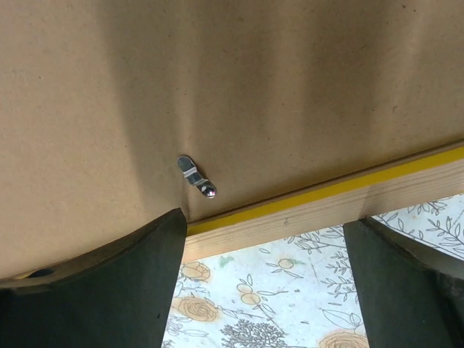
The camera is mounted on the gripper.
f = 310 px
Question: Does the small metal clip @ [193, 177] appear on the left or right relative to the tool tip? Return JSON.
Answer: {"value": "left"}

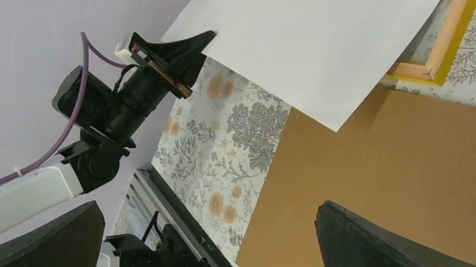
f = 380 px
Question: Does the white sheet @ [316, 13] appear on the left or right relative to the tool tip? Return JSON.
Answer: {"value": "right"}

